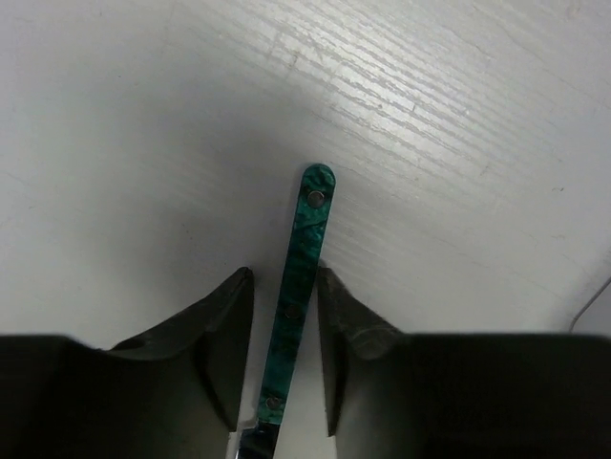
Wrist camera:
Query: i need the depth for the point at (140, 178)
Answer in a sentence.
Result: The camera is separated from the point at (140, 178) by 13.6 centimeters.
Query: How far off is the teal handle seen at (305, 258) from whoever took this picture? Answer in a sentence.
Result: The teal handle seen at (305, 258) appears at a camera distance of 14.1 centimeters.
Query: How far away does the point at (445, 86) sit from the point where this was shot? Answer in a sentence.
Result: In this image, the depth of the point at (445, 86) is roughly 12.7 centimeters.
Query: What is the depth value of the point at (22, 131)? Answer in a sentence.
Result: The camera sees the point at (22, 131) at a depth of 13.0 centimeters.
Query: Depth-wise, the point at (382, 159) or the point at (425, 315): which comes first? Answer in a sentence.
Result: Between the point at (382, 159) and the point at (425, 315), the one more in the foreground is the point at (382, 159).
